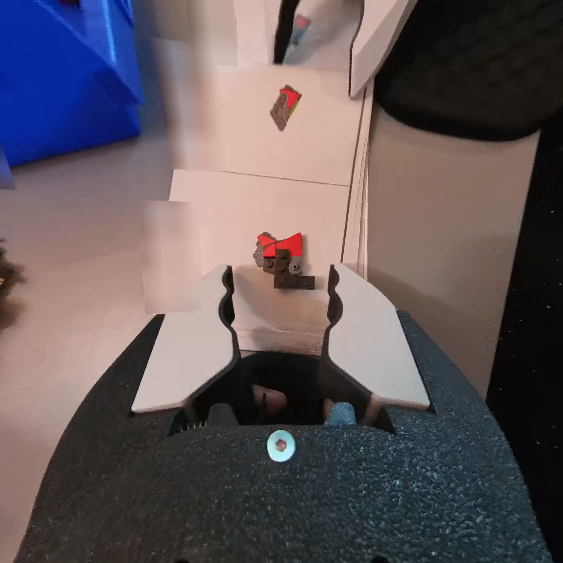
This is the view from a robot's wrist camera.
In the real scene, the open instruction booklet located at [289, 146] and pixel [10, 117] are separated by 16.5 cm, point to point.
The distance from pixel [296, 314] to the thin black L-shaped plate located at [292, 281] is 2.1 cm.
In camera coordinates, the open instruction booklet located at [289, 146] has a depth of 16.3 cm.
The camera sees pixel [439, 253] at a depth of 15.0 cm.
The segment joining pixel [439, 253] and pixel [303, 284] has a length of 8.9 cm.
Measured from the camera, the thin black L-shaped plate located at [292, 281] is 14.4 cm away.
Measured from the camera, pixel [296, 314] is 14.9 cm away.
